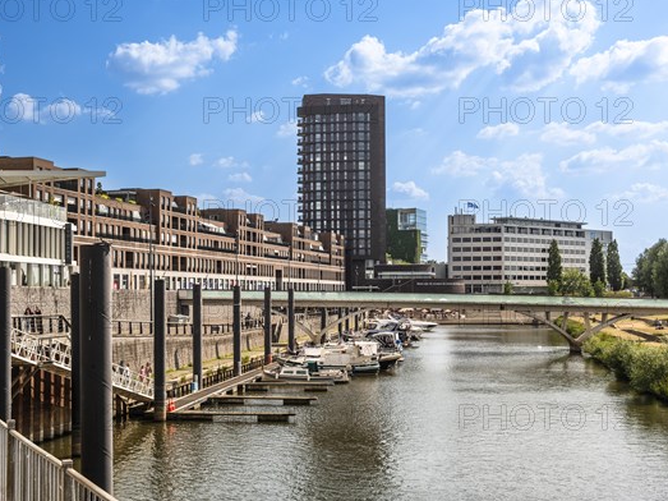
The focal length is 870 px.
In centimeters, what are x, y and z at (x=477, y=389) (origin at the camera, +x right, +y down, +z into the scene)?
(1065, 1032, 6473)

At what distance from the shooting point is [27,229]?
58.5m

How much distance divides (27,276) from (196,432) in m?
22.1

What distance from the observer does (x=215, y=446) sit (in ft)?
134

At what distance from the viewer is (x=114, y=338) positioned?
185 feet

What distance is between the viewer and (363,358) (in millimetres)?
78736

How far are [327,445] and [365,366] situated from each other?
35.8m

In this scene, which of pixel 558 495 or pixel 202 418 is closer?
pixel 558 495

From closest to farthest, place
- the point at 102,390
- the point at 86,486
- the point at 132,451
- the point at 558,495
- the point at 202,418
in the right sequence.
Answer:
the point at 86,486
the point at 102,390
the point at 558,495
the point at 132,451
the point at 202,418

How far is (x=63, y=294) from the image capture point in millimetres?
61664

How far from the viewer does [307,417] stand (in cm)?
5043

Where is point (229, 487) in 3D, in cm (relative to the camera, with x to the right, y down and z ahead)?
(-404, 914, 3350)

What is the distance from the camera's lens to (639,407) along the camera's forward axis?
5566 cm

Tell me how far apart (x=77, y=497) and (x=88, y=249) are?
6702mm

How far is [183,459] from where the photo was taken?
3777cm

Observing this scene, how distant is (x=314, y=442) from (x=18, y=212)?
2720 cm

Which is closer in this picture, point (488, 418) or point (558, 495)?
point (558, 495)

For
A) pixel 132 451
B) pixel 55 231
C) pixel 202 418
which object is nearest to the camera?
pixel 132 451

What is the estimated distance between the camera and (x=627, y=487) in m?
34.1

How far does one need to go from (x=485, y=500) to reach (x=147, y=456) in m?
15.1

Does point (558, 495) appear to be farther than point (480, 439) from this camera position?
No

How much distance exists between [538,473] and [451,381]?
33828 mm

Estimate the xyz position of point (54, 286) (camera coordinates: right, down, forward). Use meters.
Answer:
(-19.93, 2.59, 61.72)
